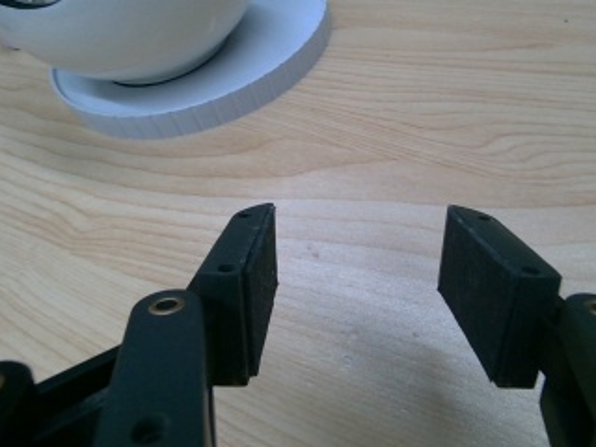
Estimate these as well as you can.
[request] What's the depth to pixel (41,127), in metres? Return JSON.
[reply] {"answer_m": 0.237}
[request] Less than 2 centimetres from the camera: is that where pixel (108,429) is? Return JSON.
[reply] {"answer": false}
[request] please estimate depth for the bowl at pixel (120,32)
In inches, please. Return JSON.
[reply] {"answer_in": 6.5}
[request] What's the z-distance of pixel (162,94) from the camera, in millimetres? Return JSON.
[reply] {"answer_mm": 208}
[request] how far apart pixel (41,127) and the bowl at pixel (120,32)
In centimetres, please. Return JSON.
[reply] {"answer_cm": 10.5}
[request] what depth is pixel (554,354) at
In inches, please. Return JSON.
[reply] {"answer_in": 2.7}
